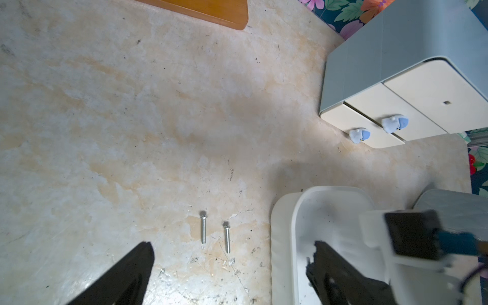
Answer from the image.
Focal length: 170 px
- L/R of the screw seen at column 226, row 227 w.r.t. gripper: Left.
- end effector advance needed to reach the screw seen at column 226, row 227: 10 cm.
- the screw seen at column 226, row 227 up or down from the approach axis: Down.
